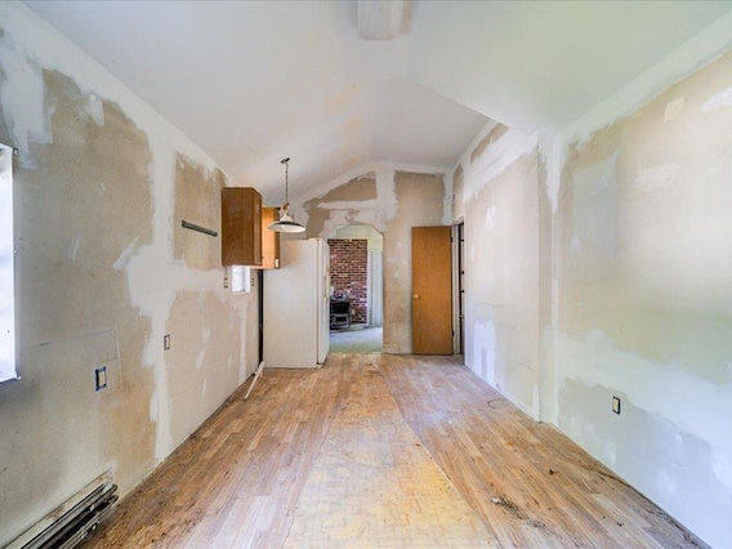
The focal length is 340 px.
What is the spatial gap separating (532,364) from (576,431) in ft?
2.14

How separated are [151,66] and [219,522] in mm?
2494

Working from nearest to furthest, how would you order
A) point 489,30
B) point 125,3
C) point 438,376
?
point 125,3, point 489,30, point 438,376

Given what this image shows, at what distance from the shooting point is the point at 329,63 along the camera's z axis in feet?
8.33

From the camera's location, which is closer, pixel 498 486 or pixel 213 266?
pixel 498 486

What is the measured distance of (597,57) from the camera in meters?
1.94

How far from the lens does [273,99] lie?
2739 mm

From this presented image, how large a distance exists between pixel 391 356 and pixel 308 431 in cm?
284

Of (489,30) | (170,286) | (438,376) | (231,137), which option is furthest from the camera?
(438,376)

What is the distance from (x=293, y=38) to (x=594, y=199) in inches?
88.8

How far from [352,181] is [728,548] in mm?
5544

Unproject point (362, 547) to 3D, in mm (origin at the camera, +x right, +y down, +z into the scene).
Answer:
(-10, 1292, 1628)

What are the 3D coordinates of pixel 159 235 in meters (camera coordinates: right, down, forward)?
(-1.41, -0.27, 2.43)

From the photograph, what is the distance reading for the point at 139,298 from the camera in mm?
2213

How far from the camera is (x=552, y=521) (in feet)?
5.78

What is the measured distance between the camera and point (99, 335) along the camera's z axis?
1887 millimetres

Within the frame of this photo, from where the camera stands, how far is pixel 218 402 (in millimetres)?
3419

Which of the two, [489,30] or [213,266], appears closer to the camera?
[489,30]

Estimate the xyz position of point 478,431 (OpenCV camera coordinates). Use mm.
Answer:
(958, 1318, 2846)

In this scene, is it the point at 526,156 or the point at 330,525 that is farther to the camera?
the point at 526,156

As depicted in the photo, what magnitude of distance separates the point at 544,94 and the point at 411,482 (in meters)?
2.79

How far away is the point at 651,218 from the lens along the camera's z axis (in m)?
1.88

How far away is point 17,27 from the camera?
1455 mm
